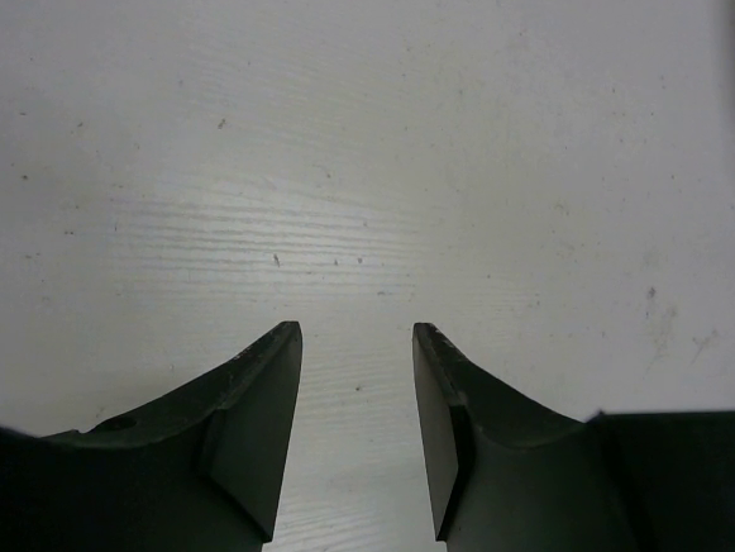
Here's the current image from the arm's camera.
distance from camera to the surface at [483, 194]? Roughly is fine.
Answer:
It's roughly 30cm from the lens.
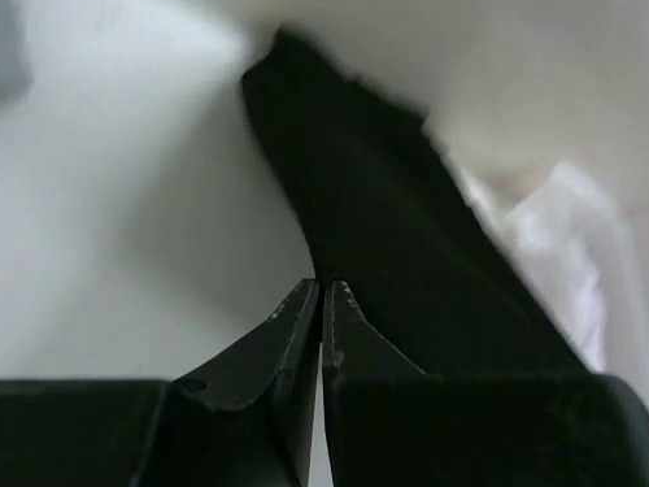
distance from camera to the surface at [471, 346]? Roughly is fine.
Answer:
It's roughly 33cm from the lens.
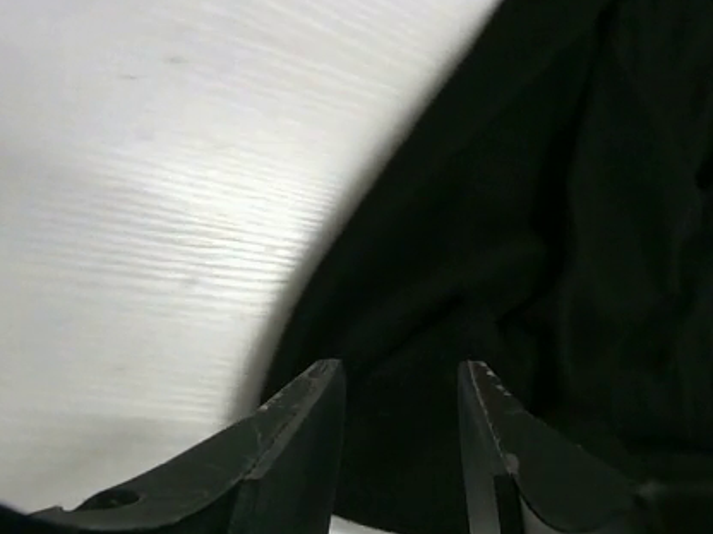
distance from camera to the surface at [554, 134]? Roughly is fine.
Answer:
It's roughly 28cm from the lens.
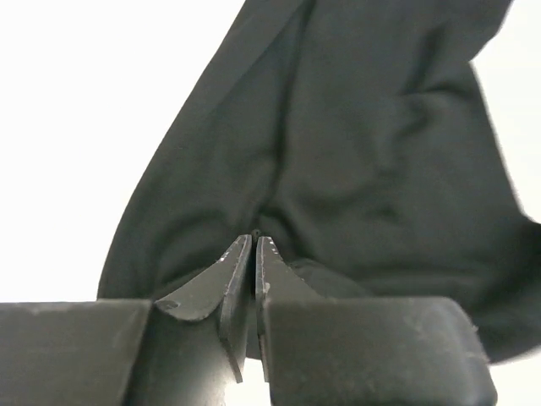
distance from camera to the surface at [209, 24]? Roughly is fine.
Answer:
It's roughly 25cm from the lens.
